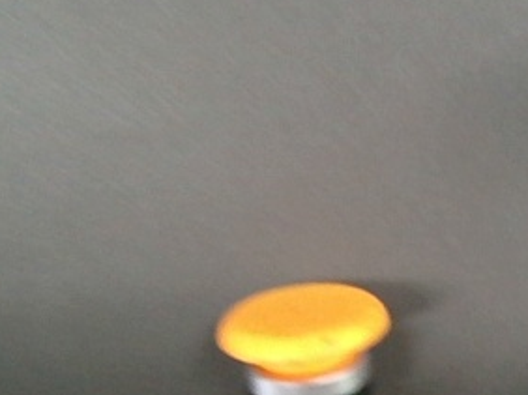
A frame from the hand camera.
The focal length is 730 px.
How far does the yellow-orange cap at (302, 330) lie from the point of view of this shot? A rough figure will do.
about 16 cm
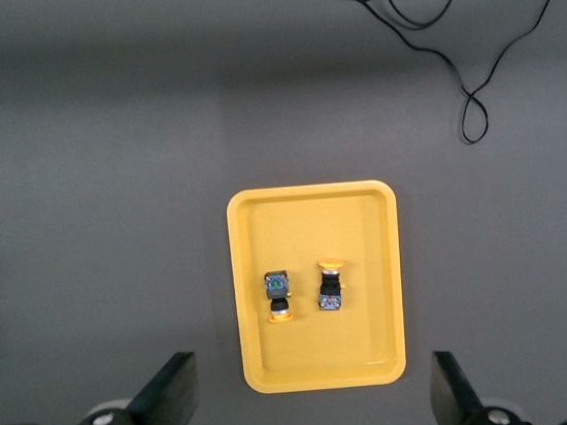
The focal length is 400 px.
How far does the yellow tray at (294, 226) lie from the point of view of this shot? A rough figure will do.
about 66 cm
